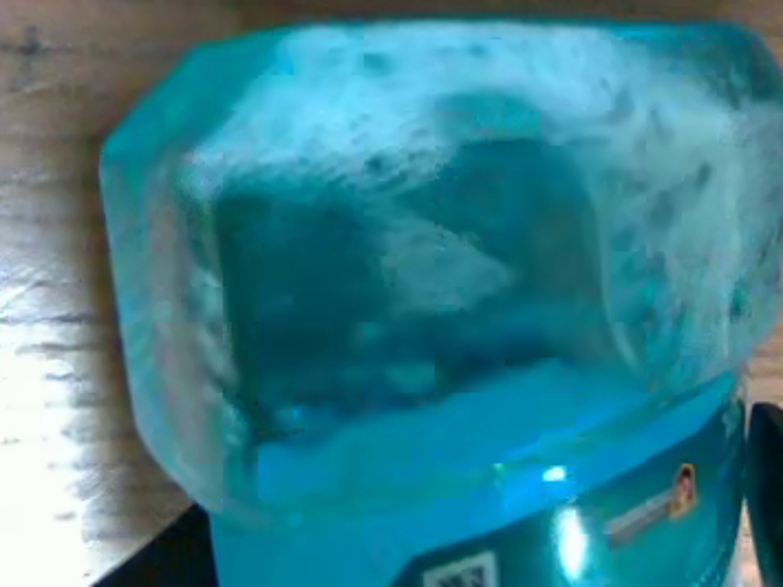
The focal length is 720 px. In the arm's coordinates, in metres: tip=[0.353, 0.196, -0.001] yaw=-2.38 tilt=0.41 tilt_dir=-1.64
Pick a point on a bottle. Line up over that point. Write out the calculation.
Bottle: at (448, 212)
Where the gripper would land: (497, 485)
Gap right in the picture ≈ -0.012 m
Gap up in the picture ≈ 0.040 m
Picture right, in the arm's axes = (cos(yaw), sin(yaw)) = (cos(-2.38), sin(-2.38)) = (-0.724, -0.690)
Picture up, in the arm's axes = (-sin(yaw), cos(yaw)) = (0.690, -0.724)
Move = gap right * picture right + gap up * picture up = -0.012 * (-0.724, -0.690) + 0.040 * (0.690, -0.724) = (0.036, -0.021) m
Goal = tip + move = (0.353, 0.196) + (0.036, -0.021) = (0.389, 0.175) m
Length of the move = sqrt(0.036^2 + (-0.021)^2) = 0.042 m
Already lined up (within 0.02 m)? 0.042 >= 0.02, so no
